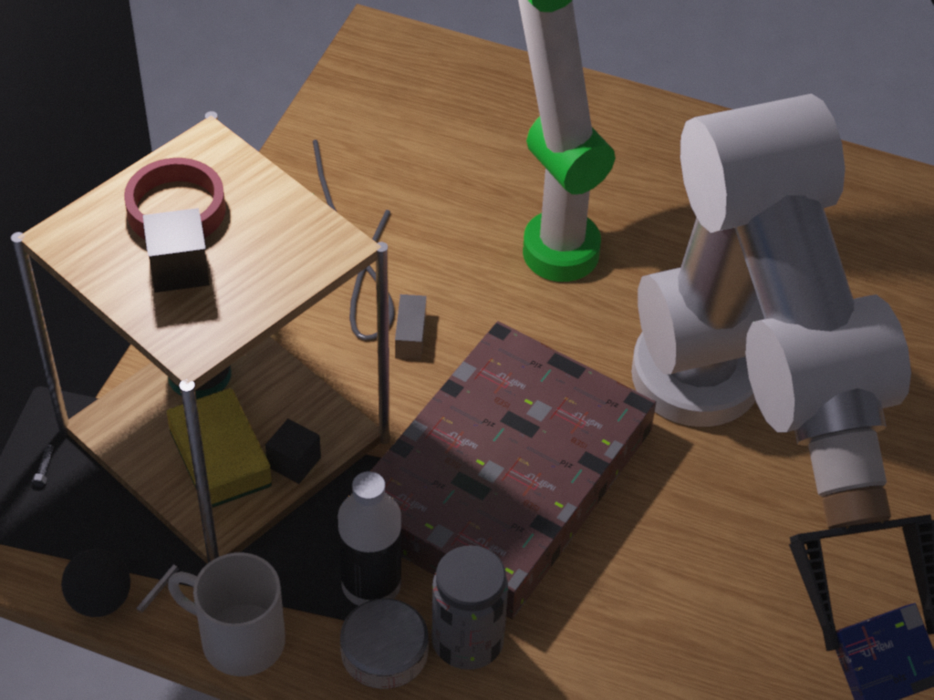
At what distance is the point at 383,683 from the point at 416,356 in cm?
41.2

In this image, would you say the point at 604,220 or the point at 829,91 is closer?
the point at 604,220

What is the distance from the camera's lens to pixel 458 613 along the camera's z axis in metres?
1.712

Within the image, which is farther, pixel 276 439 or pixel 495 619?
pixel 276 439

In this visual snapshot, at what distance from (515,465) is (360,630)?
24.0 centimetres

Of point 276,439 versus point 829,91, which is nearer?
point 276,439

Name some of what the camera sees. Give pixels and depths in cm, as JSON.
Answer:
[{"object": "sponge", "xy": [223, 447], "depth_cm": 189.0}]

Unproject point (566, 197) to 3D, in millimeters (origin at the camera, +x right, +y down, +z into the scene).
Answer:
(110, -168, 2027)

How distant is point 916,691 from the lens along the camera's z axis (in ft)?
5.447

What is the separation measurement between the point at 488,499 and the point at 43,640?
3.454ft

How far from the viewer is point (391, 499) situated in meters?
1.756

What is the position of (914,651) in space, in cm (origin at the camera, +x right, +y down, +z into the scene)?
(40.5, 27.3, 166.9)

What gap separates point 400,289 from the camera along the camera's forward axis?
210.0 cm

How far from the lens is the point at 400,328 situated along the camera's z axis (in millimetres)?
2021

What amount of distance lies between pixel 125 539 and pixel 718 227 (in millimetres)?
680

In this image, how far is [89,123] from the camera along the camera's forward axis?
8.489 ft

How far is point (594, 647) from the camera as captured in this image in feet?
5.946

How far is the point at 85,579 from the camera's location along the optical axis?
1.774 meters
